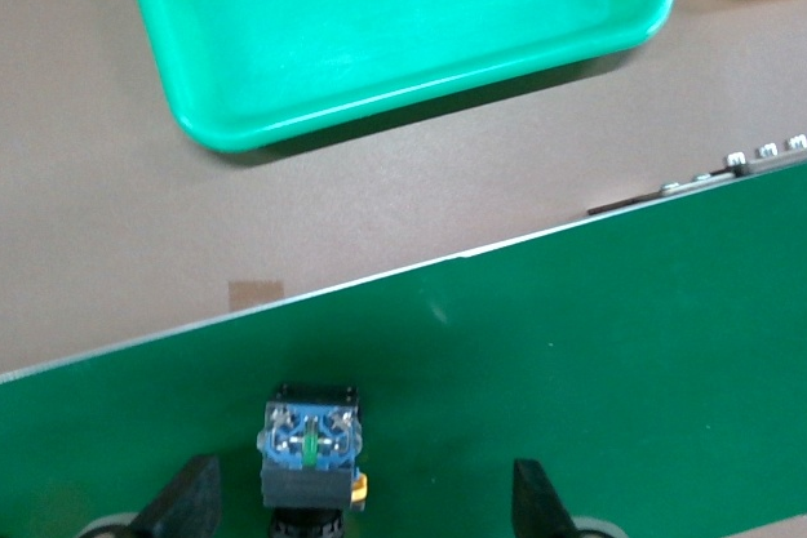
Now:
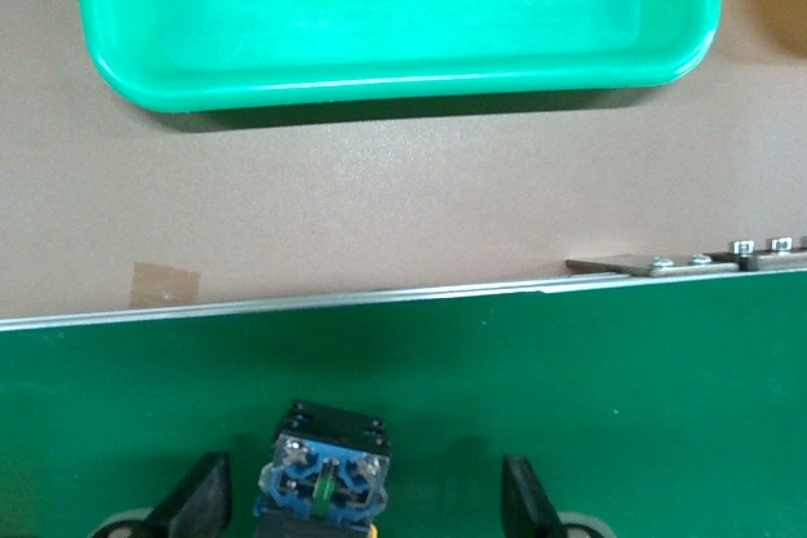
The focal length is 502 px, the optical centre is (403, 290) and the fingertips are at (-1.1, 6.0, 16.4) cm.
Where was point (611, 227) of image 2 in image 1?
[621, 175]
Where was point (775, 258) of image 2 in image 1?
[764, 161]
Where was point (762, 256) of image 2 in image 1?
[752, 161]
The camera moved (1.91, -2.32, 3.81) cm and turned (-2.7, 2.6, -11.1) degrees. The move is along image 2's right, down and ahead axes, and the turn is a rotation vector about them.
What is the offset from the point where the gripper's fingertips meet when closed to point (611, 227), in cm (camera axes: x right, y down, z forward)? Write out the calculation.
Same point in image 1: (621, 175)
Lens distortion: small
With the camera's turn undone = (621, 175) rotated by (2.7, -2.6, 11.1) degrees = (617, 194)
Shift in y = 194 − 227 = -33 px
Pixels from centre = 194 − 290 = -96 px
Depth = (focal length × move down − pixels from centre × move ahead) / shift = (502 × (-2.32) − (-96) × 3.81) / (-33) = (-1164.64 − (-365.76)) / (-33) = -798.88 / (-33) = 24.2 cm
Right of the camera = (x − centre x) × depth / focal length = (611 − 403) × 24.2 / 502 = 10.0 cm
Down from the camera = (y − centre y) × depth / focal length = (227 − 290) × 24.2 / 502 = -3.0 cm
From the fingertips = (right, down, depth) − fingertips = (10.0, -3.0, 24.2) − (-1.1, 6.0, 16.4) = (11.1, -9.0, 7.8) cm
Between the fingers? no
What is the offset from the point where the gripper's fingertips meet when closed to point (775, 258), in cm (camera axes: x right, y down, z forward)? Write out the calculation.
Same point in image 1: (764, 161)
Lens distortion: small
With the camera's turn undone = (764, 161) rotated by (2.7, -2.6, 11.1) degrees = (754, 209)
Shift in y = 209 − 258 = -49 px
Pixels from centre = 209 − 290 = -81 px
Depth = (focal length × move down − pixels from centre × move ahead) / shift = (502 × (-2.32) − (-81) × 3.81) / (-49) = (-1164.64 − (-308.61)) / (-49) = -856.03 / (-49) = 17.5 cm
Right of the camera ≈ 13.2 cm
Down from the camera ≈ -1.1 cm
From the fingertips = (right, down, depth) − fingertips = (13.2, -1.1, 17.5) − (-1.1, 6.0, 16.4) = (14.3, -7.1, 1.1) cm
Between the fingers? no
